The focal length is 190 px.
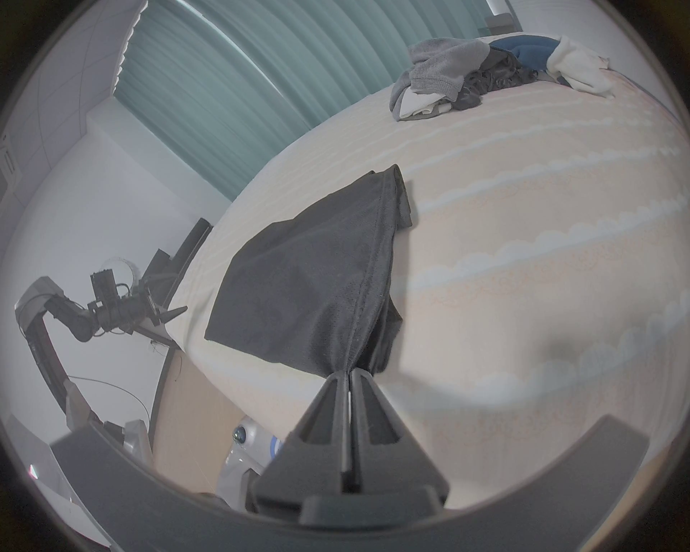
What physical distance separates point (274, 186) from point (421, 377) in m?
0.650

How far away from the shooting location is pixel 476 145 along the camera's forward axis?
15.5cm

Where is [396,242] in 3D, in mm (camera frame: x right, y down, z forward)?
(43, -28, 150)

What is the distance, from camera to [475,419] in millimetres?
63

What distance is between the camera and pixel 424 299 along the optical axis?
4.44 inches

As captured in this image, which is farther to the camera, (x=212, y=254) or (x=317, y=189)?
(x=212, y=254)

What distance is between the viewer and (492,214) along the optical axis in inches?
4.43

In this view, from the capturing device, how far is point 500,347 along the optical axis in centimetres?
7.4

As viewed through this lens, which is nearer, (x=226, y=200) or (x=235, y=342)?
(x=235, y=342)

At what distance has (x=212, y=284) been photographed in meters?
0.400

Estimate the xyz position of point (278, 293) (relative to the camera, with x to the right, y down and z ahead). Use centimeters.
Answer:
(-6.5, 1.7, 17.6)

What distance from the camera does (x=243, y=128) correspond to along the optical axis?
139.8 centimetres

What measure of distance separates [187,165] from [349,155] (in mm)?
2786

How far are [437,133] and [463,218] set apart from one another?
7.21 inches

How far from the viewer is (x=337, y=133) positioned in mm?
525

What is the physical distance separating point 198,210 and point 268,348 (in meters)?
2.706

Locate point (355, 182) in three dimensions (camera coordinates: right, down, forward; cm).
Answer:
(1.3, -10.6, 19.6)

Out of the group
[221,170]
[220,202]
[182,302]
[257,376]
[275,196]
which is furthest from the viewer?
[220,202]

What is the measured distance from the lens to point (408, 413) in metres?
0.082

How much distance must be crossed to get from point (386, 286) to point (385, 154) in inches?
9.24

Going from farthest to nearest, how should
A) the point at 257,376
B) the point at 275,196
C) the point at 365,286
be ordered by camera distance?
1. the point at 275,196
2. the point at 257,376
3. the point at 365,286

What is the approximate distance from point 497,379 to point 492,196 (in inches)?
5.23

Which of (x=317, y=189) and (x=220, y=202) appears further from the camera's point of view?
(x=220, y=202)
